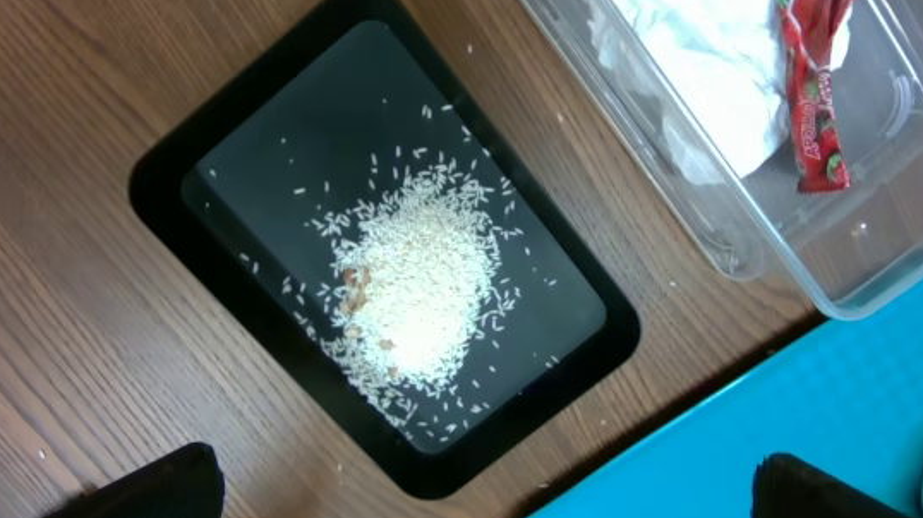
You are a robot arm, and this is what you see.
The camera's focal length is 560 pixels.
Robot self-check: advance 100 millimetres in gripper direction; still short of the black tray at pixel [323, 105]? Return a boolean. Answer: True
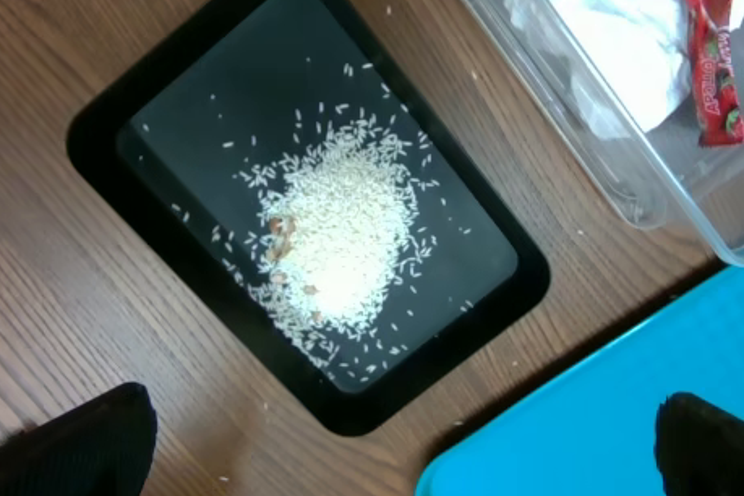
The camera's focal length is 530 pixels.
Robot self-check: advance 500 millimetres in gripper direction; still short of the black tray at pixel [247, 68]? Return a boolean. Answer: False
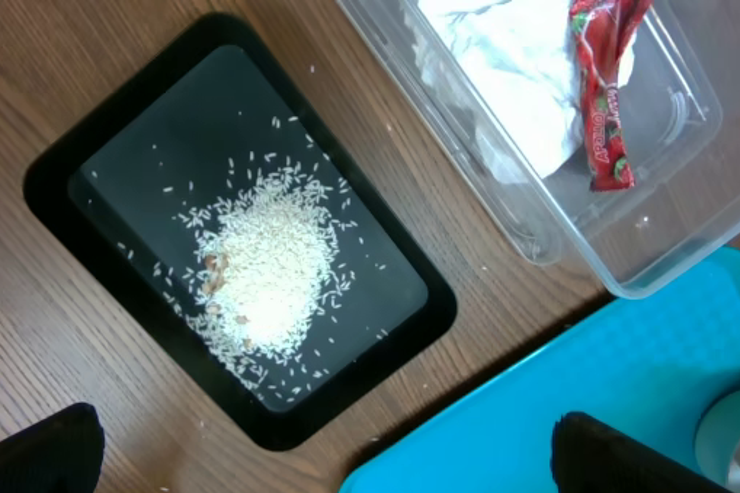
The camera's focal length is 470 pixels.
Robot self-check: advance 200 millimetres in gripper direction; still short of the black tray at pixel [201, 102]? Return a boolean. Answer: True
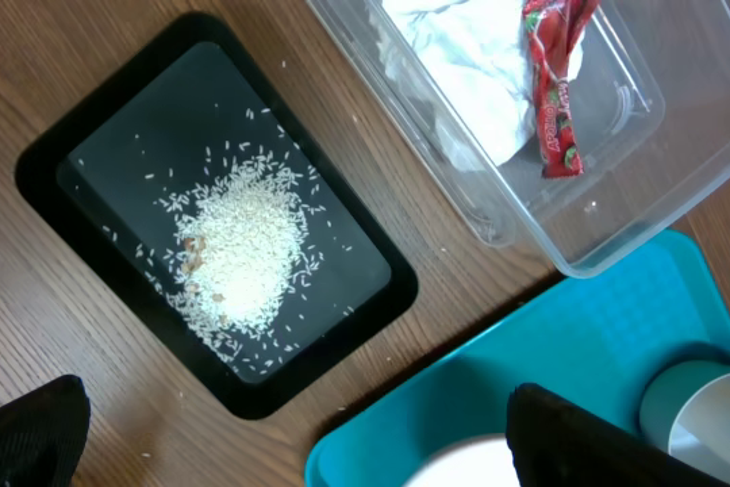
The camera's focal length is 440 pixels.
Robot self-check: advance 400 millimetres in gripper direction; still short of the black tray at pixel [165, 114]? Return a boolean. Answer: False
